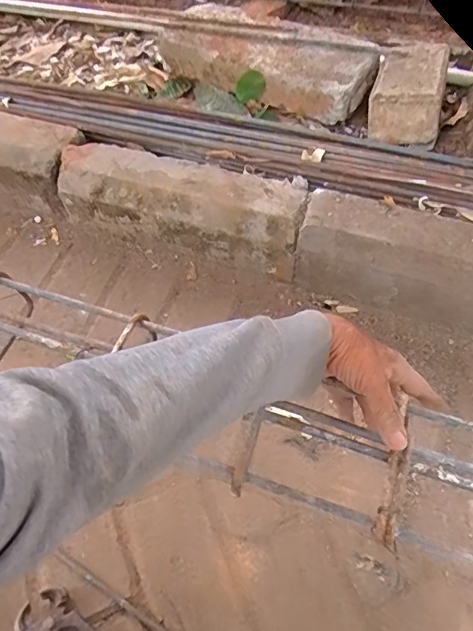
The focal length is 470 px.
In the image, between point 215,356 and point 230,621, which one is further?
point 230,621

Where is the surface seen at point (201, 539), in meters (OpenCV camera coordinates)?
(-0.041, 0.261, 0.543)

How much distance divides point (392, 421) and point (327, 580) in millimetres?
224

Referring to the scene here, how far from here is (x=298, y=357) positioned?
409 millimetres

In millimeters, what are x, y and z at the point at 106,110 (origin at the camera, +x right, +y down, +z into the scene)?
(-222, -352, 799)

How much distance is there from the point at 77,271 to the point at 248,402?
0.502 metres

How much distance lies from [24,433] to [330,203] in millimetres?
529

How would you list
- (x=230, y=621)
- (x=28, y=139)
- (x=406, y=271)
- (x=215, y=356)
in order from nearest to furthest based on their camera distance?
(x=215, y=356)
(x=230, y=621)
(x=406, y=271)
(x=28, y=139)

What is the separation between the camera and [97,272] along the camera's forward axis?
2.547 feet

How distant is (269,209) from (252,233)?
0.040m

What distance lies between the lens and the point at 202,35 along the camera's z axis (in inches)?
32.59

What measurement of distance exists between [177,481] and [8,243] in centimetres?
50.9

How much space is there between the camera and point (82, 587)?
0.511m

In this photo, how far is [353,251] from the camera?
63.5 cm

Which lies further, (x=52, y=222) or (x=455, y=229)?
(x=52, y=222)

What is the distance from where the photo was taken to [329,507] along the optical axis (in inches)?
16.45

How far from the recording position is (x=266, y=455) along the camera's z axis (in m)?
0.595

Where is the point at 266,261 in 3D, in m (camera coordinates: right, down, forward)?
(0.046, -0.081, 0.706)

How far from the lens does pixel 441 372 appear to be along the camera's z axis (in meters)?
0.644

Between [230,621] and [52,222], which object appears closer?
[230,621]

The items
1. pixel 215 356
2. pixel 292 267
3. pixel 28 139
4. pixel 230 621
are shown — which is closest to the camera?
pixel 215 356

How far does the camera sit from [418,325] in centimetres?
68.2

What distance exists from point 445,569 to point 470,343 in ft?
0.987
